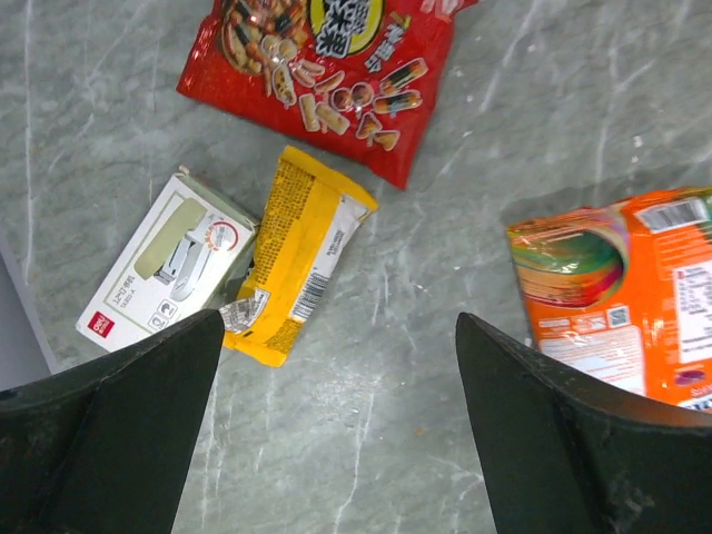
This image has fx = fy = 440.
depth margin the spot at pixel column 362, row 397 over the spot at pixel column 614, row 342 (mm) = 39
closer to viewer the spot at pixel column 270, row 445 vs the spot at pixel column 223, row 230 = spot at pixel column 223, row 230
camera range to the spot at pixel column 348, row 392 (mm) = 297
